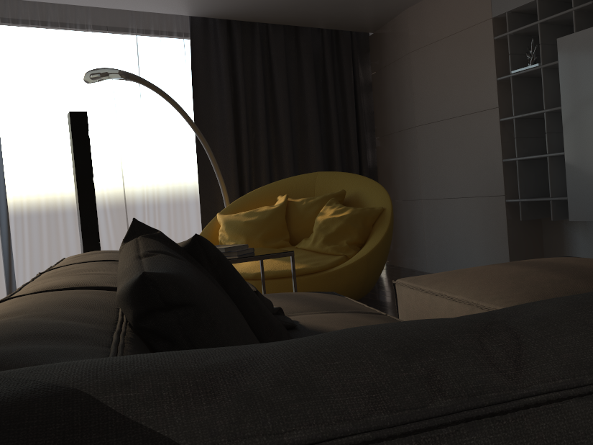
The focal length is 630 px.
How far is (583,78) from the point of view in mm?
4059

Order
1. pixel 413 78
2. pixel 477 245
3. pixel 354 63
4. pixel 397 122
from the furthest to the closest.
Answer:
pixel 354 63 > pixel 397 122 > pixel 413 78 > pixel 477 245

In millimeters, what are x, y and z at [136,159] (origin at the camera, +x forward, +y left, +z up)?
(6044, 1465, 581)

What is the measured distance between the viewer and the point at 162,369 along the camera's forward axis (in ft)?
1.60

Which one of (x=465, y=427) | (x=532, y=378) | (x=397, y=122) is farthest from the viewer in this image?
(x=397, y=122)

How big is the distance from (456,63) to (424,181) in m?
1.15

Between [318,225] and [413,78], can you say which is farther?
[413,78]

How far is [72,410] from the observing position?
1.41 feet

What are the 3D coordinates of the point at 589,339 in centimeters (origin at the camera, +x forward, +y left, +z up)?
(52, -25, -10)

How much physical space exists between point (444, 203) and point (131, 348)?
5027 millimetres

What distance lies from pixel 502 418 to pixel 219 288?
819mm

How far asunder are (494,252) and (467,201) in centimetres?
52

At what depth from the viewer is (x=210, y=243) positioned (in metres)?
1.29

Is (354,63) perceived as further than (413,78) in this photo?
Yes

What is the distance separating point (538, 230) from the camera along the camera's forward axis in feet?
16.4

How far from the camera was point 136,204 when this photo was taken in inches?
239

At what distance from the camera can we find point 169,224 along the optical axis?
6.16 metres

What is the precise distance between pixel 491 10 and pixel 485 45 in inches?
10.4

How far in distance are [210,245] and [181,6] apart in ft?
15.3

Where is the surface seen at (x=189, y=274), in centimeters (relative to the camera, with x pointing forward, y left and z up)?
(101, 17, -8)

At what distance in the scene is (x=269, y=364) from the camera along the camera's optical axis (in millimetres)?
493

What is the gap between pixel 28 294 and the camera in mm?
1296

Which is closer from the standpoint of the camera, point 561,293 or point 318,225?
point 561,293
